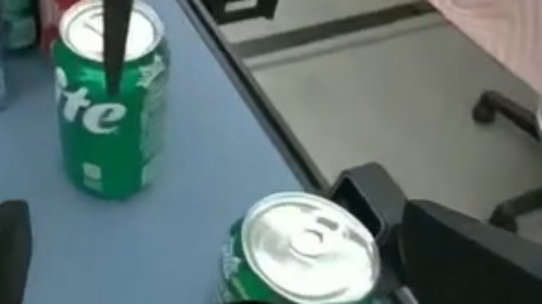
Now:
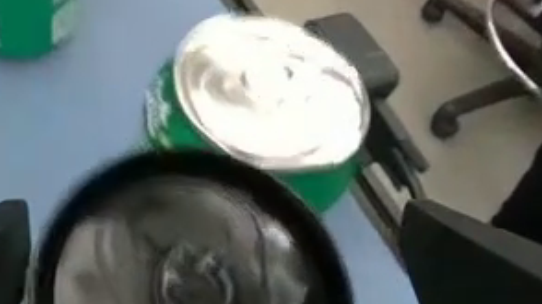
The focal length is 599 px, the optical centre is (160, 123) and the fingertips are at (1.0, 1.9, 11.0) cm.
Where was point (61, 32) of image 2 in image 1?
[147, 179]
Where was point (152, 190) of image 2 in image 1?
out of view
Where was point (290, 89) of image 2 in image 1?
[322, 249]
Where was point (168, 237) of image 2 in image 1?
out of view
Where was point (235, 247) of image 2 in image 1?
out of view
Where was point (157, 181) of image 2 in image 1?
out of view
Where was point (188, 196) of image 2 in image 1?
out of view
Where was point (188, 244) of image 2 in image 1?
out of view
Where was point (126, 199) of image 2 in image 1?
out of view
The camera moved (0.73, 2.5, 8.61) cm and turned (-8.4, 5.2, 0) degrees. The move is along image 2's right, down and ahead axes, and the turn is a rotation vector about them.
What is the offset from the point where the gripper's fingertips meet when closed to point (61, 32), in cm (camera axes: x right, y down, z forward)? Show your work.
Same point in image 1: (147, 179)
Lens distortion: small
Without the rotation = (147, 179) rotated by (8.4, -5.2, 0) degrees = (92, 91)
Parallax in y = 91 - 32 = 59 px
Pixels from centre = 91 - 123 = -32 px
Depth = (focal length * move down - pixels from centre * move ahead) / parallax = (599 * 2.5 - (-32) * 8.61) / 59 = (1497.5 - (-275.52)) / 59 = 1773.02 / 59 = 30.1 cm
Right of the camera = (x - centre x) * depth / focal length = (61 - 160) * 30.1 / 599 = -5.0 cm
Down from the camera = (y - centre y) * depth / focal length = (32 - 123) * 30.1 / 599 = -4.6 cm
From the fingertips = (right, down, depth) - fingertips = (-5.0, -4.6, 30.1) - (1.0, 1.9, 11.0) = (-6.0, -6.5, 19.1) cm
Would closing now pinch that exact spot? no
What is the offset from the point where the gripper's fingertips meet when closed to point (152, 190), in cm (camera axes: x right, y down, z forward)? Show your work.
Same point in image 1: out of view, so can't triangulate
Depth ≈ 11.2 cm
Right of the camera = (x - centre x) * depth / focal length = (152 - 160) * 11.2 / 599 = -0.1 cm
Down from the camera = (y - centre y) * depth / focal length = (190 - 123) * 11.2 / 599 = 1.3 cm
From the fingertips = (right, down, depth) - fingertips = (-0.1, 1.3, 11.2) - (1.0, 1.9, 11.0) = (-1.1, -0.6, 0.2) cm
Would closing now pinch that exact spot? yes
